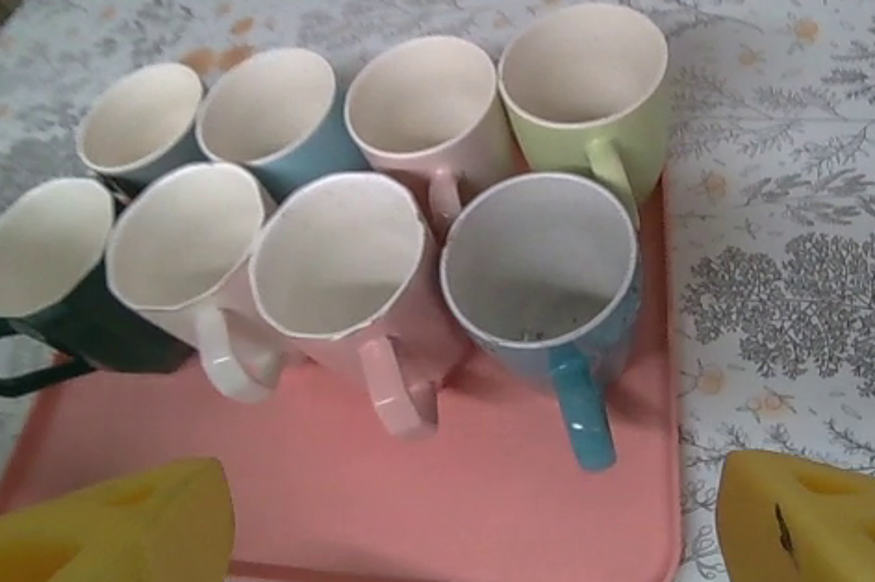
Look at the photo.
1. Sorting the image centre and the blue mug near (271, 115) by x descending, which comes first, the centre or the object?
The centre.
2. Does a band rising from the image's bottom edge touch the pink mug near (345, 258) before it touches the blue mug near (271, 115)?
Yes.
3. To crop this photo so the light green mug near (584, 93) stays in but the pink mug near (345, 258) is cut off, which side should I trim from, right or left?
Left.
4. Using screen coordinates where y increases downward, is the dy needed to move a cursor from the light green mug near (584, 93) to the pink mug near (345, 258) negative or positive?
Positive.
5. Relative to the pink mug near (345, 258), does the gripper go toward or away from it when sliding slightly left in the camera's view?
Toward.
